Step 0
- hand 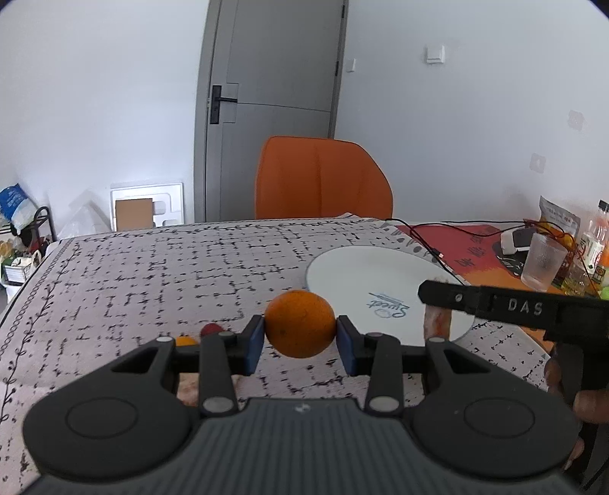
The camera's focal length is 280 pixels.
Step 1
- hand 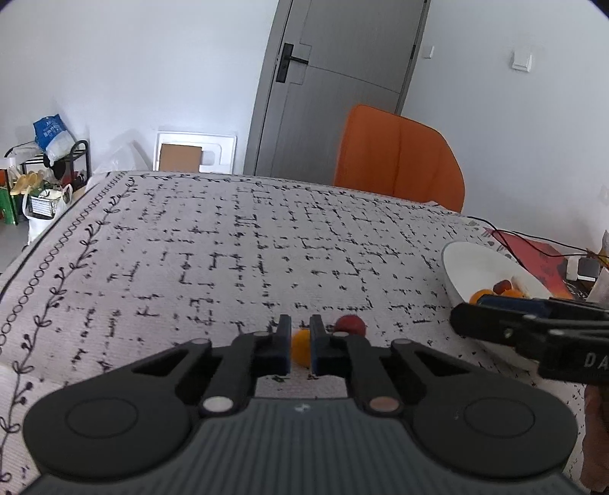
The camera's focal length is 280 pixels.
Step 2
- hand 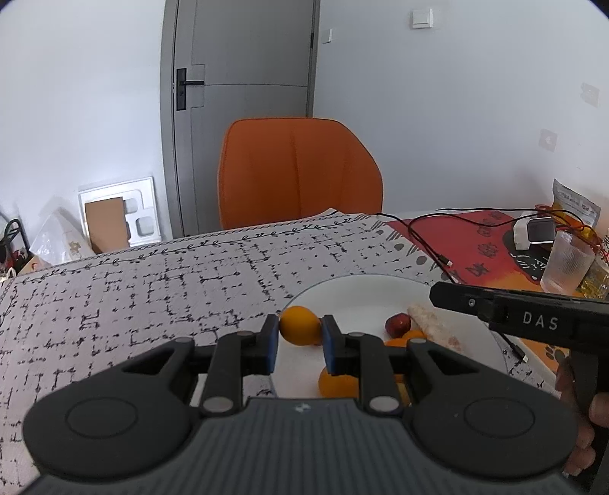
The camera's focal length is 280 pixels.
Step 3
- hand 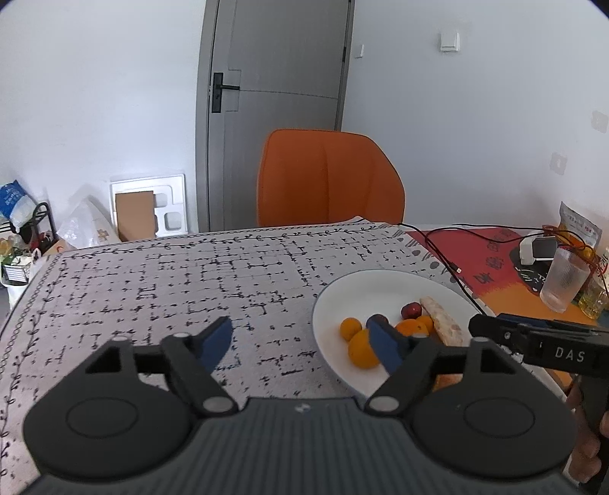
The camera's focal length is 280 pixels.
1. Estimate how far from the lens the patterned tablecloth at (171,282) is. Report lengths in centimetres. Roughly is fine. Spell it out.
thirty-four centimetres
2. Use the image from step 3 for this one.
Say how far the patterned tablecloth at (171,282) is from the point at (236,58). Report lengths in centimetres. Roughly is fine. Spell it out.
one hundred forty-four centimetres
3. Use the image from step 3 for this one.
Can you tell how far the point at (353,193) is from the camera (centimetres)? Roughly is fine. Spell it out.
eighty-two centimetres
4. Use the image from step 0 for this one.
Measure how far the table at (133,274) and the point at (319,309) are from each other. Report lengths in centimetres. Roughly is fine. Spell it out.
thirty-one centimetres
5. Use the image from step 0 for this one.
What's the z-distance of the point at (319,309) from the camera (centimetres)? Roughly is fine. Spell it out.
thirteen centimetres
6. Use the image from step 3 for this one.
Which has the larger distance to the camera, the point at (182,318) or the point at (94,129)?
the point at (94,129)
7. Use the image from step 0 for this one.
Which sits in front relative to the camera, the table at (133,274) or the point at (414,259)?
the table at (133,274)
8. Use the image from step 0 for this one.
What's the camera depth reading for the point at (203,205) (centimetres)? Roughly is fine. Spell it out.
one hundred sixty-three centimetres
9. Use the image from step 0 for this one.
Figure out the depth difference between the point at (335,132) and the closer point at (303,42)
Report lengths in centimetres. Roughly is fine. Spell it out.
thirty-three centimetres
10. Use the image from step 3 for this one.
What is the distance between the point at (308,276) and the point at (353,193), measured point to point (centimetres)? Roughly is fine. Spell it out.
fifty-one centimetres
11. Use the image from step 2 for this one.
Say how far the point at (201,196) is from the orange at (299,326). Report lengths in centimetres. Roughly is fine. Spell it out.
one hundred fifty-four centimetres
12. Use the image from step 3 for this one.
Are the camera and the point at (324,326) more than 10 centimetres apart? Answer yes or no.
yes
